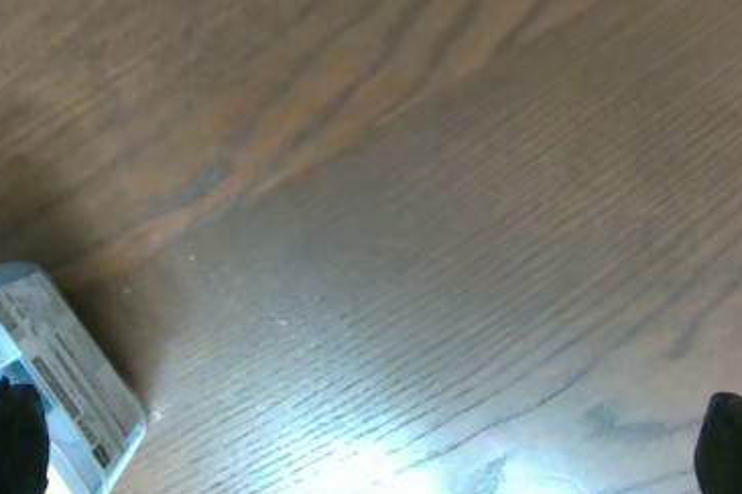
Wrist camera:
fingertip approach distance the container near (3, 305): 6 inches
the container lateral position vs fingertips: 6 inches left
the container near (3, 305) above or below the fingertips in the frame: above
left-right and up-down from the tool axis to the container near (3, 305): 6 inches left and 3 inches down
